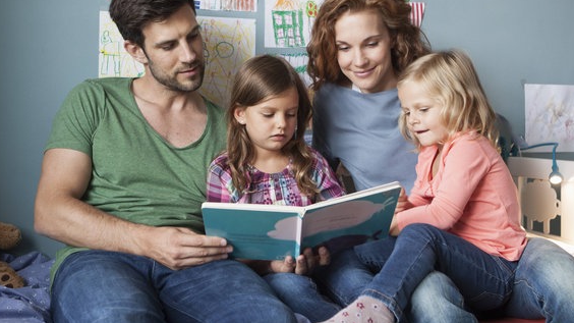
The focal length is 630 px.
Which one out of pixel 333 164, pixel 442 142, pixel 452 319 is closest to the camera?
pixel 452 319

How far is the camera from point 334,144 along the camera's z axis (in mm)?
1826

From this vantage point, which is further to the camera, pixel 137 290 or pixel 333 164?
pixel 333 164

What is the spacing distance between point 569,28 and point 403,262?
1434 mm

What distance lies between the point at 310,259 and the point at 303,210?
203 mm

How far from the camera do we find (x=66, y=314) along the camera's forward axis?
125cm

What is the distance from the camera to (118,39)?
5.96 feet

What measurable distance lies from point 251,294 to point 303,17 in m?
1.02

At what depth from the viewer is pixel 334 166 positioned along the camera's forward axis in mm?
1884

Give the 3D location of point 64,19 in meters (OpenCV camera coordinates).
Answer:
(-0.63, -0.40, 1.77)

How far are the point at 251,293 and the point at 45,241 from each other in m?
0.83

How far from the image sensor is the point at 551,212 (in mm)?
1890

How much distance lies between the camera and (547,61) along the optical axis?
7.43 feet

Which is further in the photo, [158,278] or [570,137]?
[570,137]

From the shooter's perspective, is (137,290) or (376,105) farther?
(376,105)

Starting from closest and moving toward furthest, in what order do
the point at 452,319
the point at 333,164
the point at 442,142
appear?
the point at 452,319 → the point at 442,142 → the point at 333,164

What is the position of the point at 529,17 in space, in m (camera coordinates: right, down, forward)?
(0.86, -0.51, 2.24)

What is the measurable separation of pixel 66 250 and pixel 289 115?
2.04ft

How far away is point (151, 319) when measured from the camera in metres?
1.22

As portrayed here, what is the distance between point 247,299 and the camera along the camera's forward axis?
1.26 metres

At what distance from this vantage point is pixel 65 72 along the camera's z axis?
5.86ft

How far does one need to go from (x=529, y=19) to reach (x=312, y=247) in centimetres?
135

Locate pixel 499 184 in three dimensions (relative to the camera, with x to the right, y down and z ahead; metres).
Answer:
(0.49, 0.05, 1.47)
